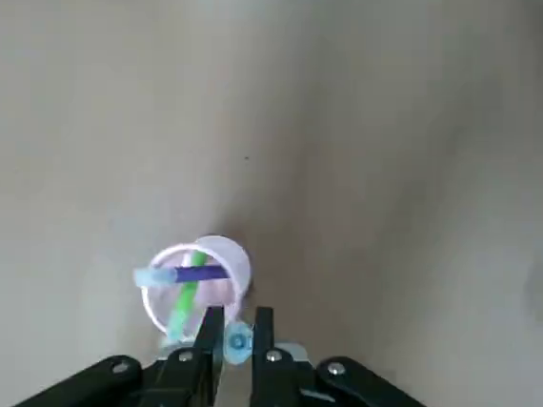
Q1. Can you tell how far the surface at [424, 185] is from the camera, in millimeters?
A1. approximately 410 millimeters

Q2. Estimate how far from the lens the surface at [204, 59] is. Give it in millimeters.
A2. approximately 424 millimeters

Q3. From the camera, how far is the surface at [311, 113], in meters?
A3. approximately 0.417 meters

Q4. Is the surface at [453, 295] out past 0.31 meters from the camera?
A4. yes

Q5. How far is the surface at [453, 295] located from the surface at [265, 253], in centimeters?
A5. approximately 21.5 centimeters

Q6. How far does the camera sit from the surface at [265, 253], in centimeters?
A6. approximately 42.7 centimeters

